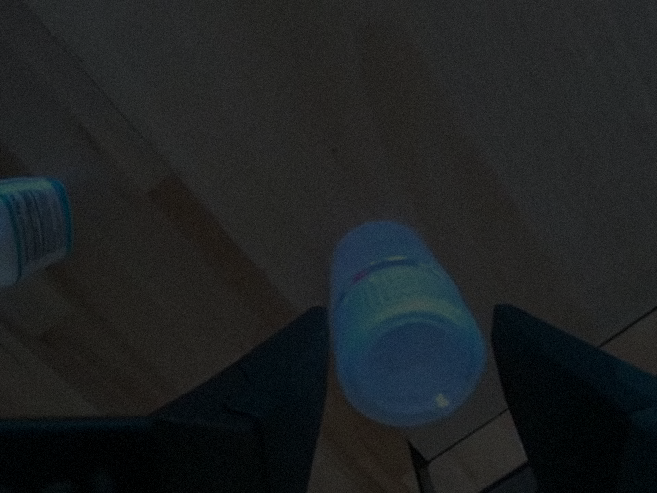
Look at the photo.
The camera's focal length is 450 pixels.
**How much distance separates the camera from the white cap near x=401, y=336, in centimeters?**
8.6 cm

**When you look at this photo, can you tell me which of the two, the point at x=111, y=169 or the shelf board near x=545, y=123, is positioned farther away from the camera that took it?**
The point at x=111, y=169

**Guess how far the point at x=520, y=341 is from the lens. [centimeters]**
8.5 cm

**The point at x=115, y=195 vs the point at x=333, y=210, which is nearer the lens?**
The point at x=333, y=210

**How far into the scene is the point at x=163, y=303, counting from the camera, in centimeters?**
31.1 cm

